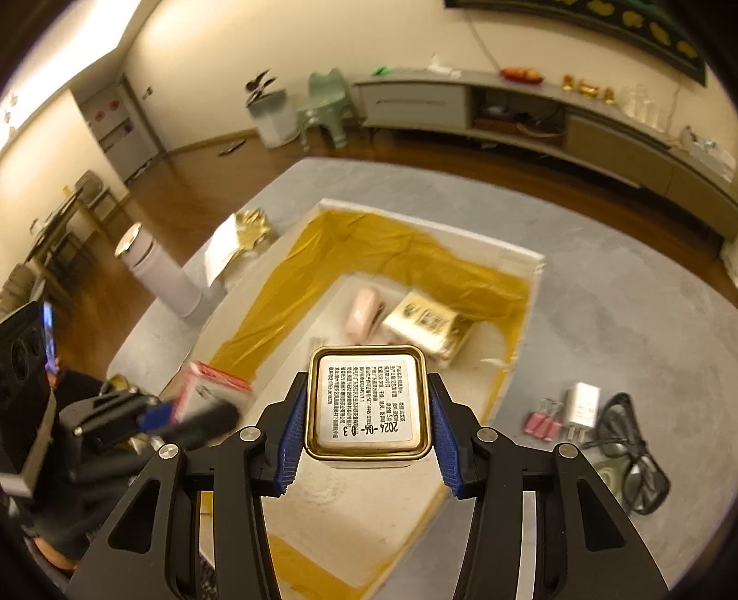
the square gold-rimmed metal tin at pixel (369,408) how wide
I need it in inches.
Something like 1.8 in.
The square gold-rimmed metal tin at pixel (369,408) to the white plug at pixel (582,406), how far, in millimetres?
Roughly 233 mm in a straight line.
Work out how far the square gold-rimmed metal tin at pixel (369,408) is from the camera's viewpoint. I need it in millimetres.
The square gold-rimmed metal tin at pixel (369,408) sits about 99 mm away.
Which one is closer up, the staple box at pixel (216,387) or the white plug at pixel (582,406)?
The staple box is closest.
